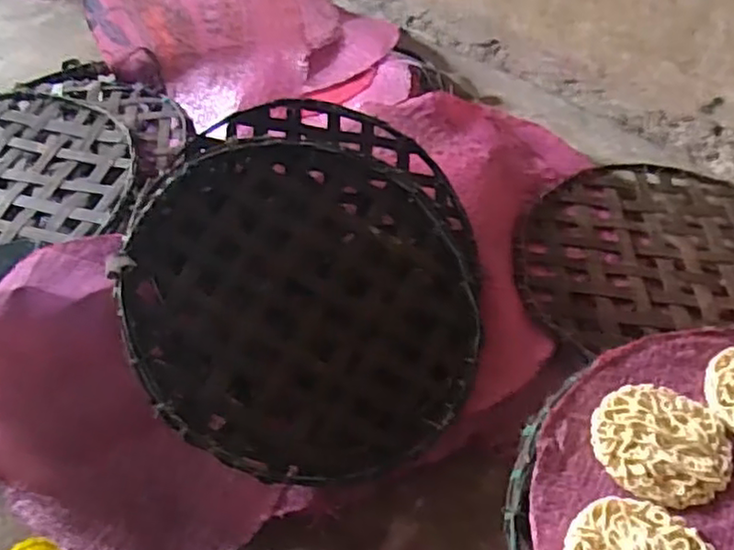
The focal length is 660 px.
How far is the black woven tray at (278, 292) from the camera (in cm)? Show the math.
Edge pixels: (119, 310), (478, 310)
Real size ≈ 35.2 cm
Size in pixels = 478 - 119 = 359 px
Depth = focal length · real size / size in pixels = 660 · 35.2 / 359 = 64.7 cm
